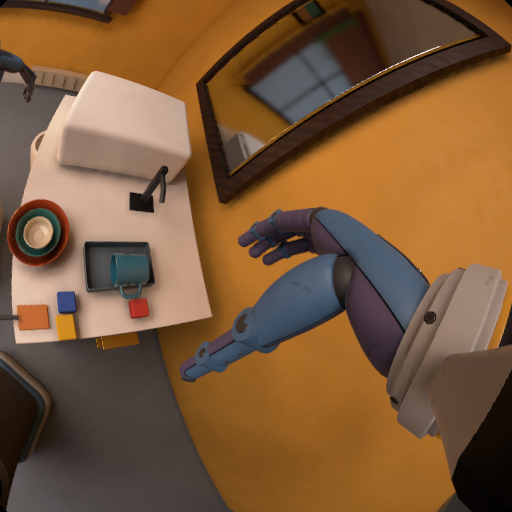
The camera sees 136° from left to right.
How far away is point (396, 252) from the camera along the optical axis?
0.251 feet

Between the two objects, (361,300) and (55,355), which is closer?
(361,300)

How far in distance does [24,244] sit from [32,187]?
0.19 meters

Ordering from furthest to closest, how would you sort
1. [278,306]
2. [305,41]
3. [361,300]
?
1. [305,41]
2. [278,306]
3. [361,300]

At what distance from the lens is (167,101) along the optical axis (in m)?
0.64

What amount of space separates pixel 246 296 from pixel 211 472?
1.51 meters

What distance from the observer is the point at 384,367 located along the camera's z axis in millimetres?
61

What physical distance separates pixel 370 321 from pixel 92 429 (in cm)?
154.1

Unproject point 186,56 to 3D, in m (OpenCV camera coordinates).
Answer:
(-0.652, -1.872, 1.326)

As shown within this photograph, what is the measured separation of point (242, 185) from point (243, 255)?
251 mm

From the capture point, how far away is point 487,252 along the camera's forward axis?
0.29 metres

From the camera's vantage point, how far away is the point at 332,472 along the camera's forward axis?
48.5cm

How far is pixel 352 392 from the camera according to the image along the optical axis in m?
0.50

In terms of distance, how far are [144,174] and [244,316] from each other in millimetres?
731

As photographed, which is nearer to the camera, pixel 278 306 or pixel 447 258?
pixel 278 306

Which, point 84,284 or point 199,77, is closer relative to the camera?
point 84,284

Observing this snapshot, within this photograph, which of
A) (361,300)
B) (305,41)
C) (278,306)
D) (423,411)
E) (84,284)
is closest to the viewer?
(423,411)

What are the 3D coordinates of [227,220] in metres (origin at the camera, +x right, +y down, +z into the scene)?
(-0.113, -0.141, 0.843)

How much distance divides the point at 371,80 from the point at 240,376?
1183 millimetres

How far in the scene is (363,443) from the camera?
1.454 feet

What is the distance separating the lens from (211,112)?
2.896 feet

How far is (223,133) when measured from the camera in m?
0.82

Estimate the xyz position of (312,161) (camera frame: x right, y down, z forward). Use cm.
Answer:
(17.4, -29.1, 60.4)
